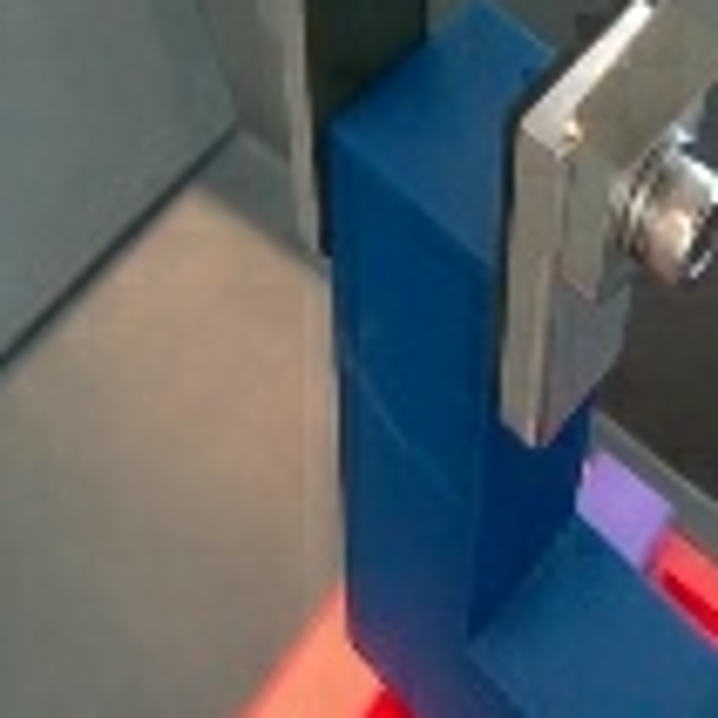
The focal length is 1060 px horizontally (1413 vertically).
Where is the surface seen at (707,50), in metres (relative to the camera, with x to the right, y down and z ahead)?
(0.037, -0.024, 0.113)

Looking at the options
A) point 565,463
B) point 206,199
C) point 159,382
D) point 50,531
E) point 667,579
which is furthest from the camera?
point 206,199

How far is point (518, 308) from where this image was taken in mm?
124

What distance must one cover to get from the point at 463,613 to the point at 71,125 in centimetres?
43.8

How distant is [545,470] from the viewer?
0.555 feet

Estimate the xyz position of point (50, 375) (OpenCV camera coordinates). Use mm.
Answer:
(-151, 7, 526)

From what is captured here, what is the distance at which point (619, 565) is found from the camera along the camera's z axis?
0.605 feet

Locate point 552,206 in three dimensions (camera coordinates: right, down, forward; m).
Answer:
(0.021, -0.012, 0.113)

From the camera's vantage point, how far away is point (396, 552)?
17.8 cm

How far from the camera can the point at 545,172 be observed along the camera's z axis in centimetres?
11.2

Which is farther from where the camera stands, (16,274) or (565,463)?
(16,274)

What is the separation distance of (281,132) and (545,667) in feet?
1.46

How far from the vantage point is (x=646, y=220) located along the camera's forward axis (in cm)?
11.2

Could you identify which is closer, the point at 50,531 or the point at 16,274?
the point at 50,531

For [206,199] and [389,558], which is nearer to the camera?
[389,558]

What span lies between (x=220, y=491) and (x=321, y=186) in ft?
1.16

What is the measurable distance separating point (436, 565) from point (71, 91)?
0.44 meters

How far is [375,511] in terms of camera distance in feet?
0.58

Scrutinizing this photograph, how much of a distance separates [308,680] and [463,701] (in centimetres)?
21.0

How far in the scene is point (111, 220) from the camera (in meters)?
0.56

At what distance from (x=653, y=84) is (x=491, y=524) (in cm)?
6.4

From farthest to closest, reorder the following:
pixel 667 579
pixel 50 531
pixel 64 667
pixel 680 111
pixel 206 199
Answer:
pixel 206 199 → pixel 50 531 → pixel 64 667 → pixel 667 579 → pixel 680 111

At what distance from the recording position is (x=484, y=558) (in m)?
0.17
